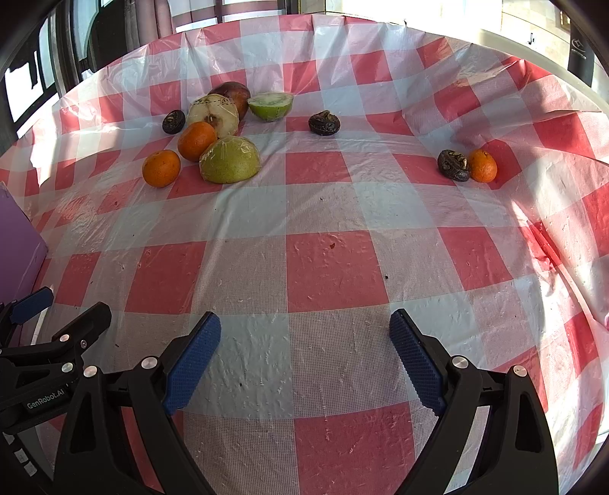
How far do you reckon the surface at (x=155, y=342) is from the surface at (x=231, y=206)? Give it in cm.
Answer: about 11 cm
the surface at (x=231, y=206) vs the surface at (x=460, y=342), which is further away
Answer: the surface at (x=231, y=206)
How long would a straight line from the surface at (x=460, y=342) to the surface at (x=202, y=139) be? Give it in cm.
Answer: about 27 cm
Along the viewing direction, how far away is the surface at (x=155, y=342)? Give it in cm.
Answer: about 11 cm
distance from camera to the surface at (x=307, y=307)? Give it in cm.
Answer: about 13 cm
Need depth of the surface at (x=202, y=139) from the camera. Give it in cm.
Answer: about 20 cm
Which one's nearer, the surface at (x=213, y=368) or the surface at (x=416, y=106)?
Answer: the surface at (x=213, y=368)
